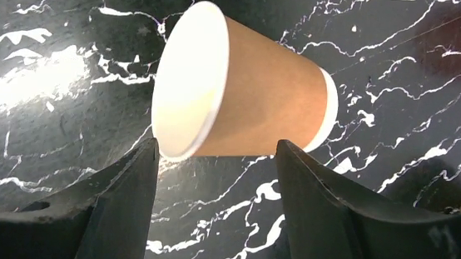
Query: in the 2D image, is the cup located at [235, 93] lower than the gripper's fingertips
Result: No.
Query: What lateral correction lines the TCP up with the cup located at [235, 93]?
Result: 0.3 inches right.
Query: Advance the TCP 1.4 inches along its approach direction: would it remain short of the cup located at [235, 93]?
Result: No.
